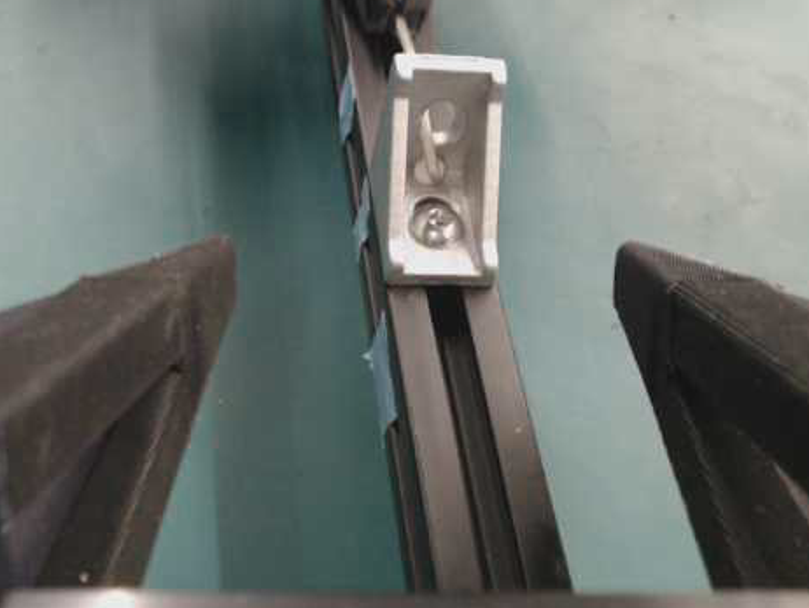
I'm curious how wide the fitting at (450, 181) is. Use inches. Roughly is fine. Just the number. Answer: 1
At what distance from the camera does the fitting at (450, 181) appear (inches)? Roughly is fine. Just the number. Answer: 8
